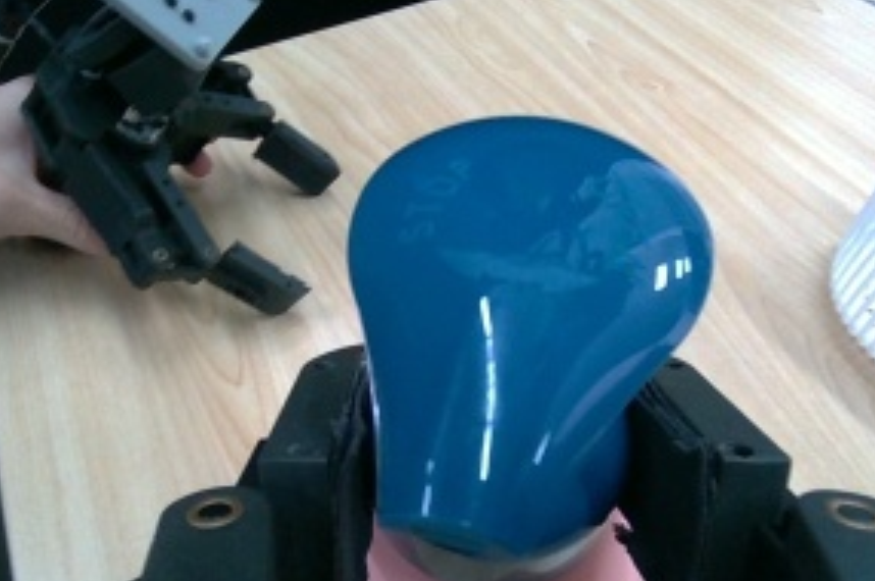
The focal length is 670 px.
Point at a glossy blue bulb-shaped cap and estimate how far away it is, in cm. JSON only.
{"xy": [530, 230], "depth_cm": 7.6}
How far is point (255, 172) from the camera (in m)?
0.374
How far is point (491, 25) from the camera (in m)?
0.461
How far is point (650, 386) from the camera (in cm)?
9.1
